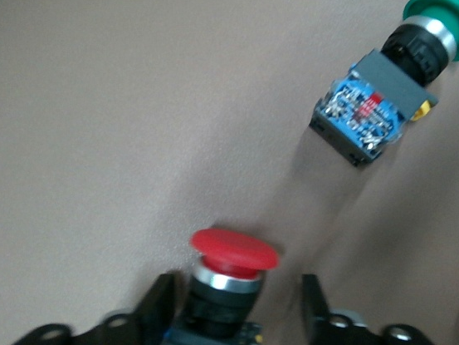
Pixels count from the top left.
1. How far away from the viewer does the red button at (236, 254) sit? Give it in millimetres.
It's 125mm away.
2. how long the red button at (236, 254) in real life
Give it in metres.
That's around 0.036m.
